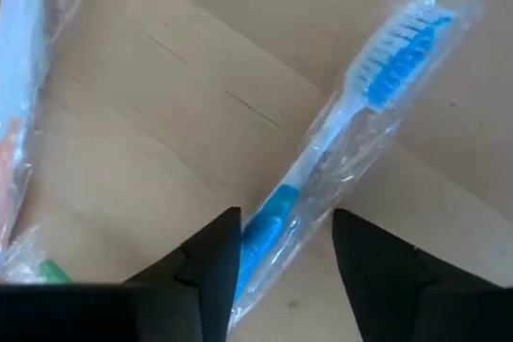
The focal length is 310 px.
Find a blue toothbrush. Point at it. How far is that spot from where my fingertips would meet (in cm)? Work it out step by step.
Where the fingertips would meet: pixel (291, 221), depth ≈ 10.9 cm
Blue toothbrush: pixel (339, 153), depth ≈ 10.2 cm
Ahead = object depth - fingertip depth = 10.2 - 10.9 = -0.7 cm
Right of the fingertips ≈ 1.5 cm
Down from the fingertips ≈ -2.4 cm
Distance = √(ahead² + right² + down²) = √((-0.7)² + 1.5² + (-2.4)²) = 2.9 cm
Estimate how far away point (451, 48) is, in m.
0.090
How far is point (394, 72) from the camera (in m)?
0.093
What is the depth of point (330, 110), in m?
0.100
